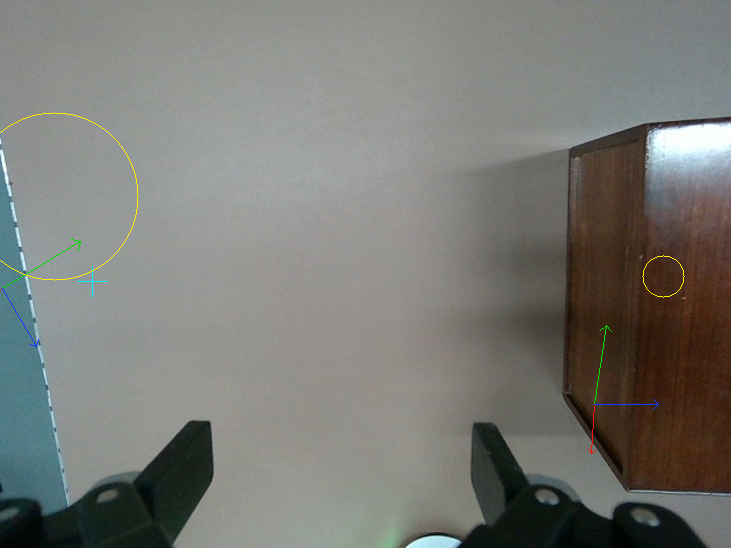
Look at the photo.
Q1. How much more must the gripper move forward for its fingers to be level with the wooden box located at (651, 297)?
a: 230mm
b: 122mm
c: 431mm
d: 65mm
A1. a

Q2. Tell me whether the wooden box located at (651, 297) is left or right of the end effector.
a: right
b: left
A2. a

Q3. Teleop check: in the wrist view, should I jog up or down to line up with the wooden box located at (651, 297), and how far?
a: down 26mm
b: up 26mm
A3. b

